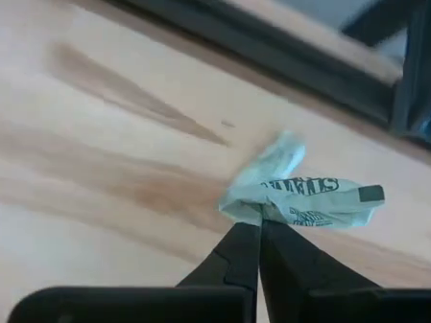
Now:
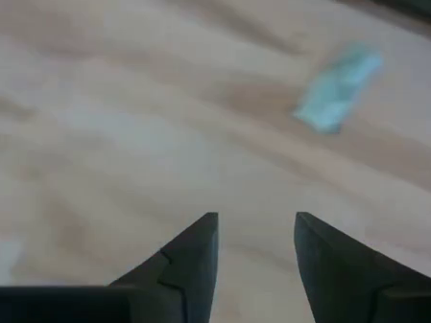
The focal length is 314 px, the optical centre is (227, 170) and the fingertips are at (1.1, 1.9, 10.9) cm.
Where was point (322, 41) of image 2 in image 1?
[251, 130]
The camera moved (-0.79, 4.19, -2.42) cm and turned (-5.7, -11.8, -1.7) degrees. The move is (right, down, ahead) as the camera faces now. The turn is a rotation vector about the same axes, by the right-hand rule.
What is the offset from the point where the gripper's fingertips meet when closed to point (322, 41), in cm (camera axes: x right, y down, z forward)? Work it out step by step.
Same point in image 1: (251, 130)
Lens distortion: small
Corrected for the turn = (251, 130) rotated by (5.7, 11.8, 1.7) degrees = (321, 97)
Disparity in y = 97 − 41 = 56 px
Pixels from centre = 97 − 170 = -73 px
Depth = (focal length × move down − pixels from centre × move ahead) ÷ disparity = (314 × 4.19 − (-73) × (-2.42)) ÷ 56 = (1315.66 − 176.66) ÷ 56 = 1139 ÷ 56 = 20.3 cm
Right of the camera = (x − centre x) × depth ÷ focal length = (322 − 227) × 20.3 ÷ 314 = 6.1 cm
Down from the camera = (y − centre y) × depth ÷ focal length = (41 − 170) × 20.3 ÷ 314 = -8.3 cm
Offset = (right, down, depth) − fingertips = (6.1, -8.3, 20.3) − (1.1, 1.9, 10.9) = (5.0, -10.2, 9.4) cm
Between the fingers? no
